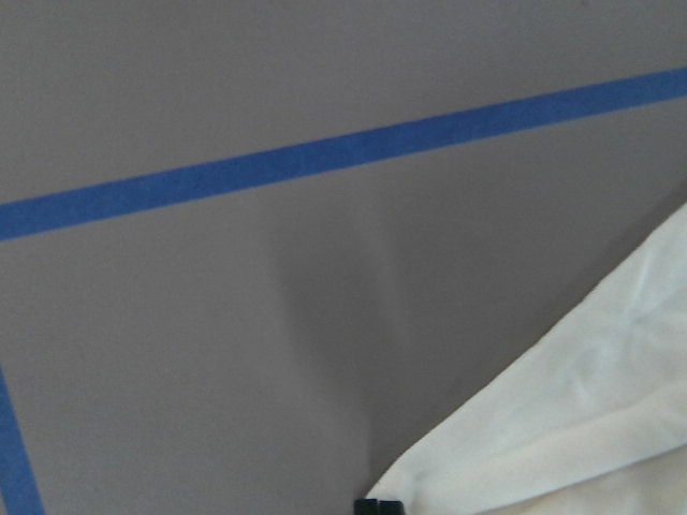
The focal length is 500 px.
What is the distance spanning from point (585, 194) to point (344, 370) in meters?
0.101

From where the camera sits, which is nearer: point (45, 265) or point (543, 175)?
point (45, 265)

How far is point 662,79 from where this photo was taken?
0.172 metres

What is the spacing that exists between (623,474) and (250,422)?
0.130 m

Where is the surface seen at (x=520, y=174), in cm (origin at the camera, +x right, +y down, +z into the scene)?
(5.9, -2.9, 16.6)

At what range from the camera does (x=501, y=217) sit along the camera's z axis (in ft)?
0.545

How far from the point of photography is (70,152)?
5.62 inches

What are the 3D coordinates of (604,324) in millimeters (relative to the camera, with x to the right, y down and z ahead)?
(88, 22, 168)

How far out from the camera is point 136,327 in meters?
0.149

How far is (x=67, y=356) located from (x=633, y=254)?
18.3 centimetres

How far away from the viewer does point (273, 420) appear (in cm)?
15.8

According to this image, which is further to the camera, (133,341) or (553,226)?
(553,226)

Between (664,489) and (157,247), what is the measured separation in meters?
0.190

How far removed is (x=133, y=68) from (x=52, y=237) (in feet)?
0.178

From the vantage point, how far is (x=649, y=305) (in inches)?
6.74

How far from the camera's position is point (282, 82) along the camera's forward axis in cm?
15.1

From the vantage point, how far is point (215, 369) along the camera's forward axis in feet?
0.505

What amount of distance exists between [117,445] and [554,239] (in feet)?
0.508

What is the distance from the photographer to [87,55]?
0.464 feet

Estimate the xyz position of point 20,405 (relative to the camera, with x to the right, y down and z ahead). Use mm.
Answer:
(-95, 42, 145)

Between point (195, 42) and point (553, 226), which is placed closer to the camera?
point (195, 42)
